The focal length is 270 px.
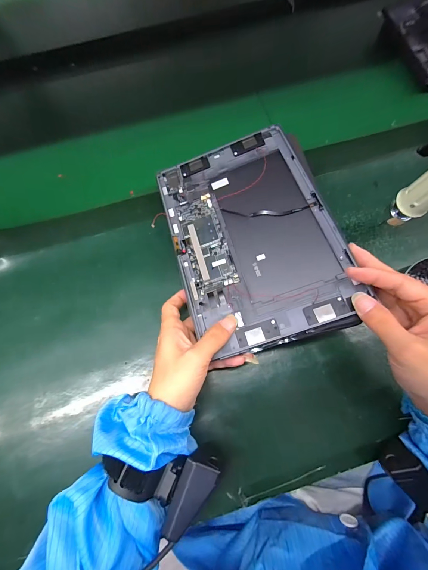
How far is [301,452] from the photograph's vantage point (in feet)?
0.909

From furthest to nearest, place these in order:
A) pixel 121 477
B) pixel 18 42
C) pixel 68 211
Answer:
pixel 18 42, pixel 68 211, pixel 121 477

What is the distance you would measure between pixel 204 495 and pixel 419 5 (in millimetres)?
763

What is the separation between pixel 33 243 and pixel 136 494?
0.319 metres

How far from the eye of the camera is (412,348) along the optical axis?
0.202m

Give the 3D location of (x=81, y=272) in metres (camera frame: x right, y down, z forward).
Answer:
(-0.171, -0.016, 0.350)

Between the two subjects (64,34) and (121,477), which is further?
(64,34)

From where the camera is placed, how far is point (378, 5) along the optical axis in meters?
0.485

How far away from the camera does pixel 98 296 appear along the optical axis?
337 millimetres

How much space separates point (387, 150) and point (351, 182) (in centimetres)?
6.8

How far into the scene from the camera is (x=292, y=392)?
0.983 ft

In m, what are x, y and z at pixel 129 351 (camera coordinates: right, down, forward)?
(-0.101, 0.080, 0.315)

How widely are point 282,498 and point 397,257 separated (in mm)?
360

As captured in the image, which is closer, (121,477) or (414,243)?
(121,477)

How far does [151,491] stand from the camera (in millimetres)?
212

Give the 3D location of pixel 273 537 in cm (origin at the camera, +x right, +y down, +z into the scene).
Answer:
(6.2, 26.3, 26.5)

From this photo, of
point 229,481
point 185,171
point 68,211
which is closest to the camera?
point 229,481

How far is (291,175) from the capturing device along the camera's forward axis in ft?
1.048

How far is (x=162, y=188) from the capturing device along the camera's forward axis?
356 mm

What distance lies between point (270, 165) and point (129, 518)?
38.0 centimetres

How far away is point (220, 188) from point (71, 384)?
29.0cm

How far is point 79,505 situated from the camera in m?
0.194

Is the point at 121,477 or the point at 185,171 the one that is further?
the point at 185,171
